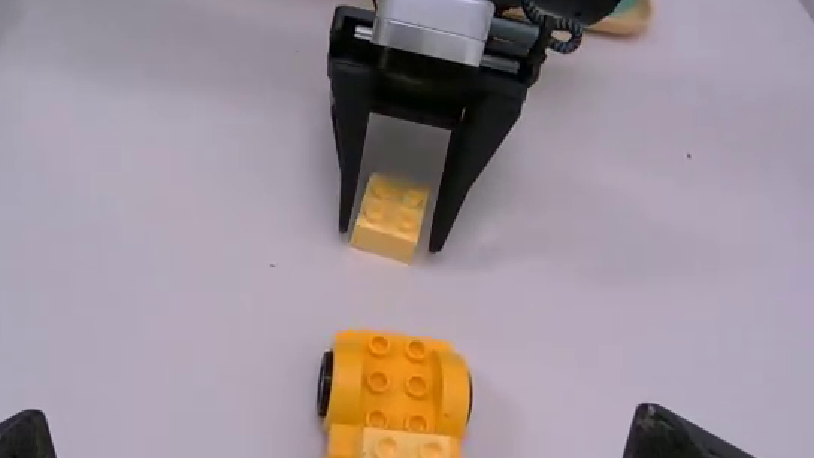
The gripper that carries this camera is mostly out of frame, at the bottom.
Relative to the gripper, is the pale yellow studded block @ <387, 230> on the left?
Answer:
no
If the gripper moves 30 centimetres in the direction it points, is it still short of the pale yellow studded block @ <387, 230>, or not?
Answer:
no
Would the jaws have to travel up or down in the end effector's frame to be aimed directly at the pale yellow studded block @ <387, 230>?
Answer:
down
